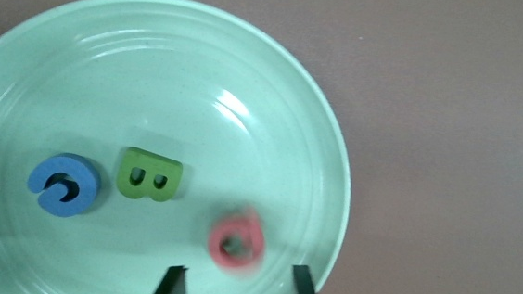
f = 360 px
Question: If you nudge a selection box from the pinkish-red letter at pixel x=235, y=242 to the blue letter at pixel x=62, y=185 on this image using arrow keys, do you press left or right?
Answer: left

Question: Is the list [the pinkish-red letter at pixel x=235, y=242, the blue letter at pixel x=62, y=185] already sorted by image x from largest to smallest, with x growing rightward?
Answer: yes

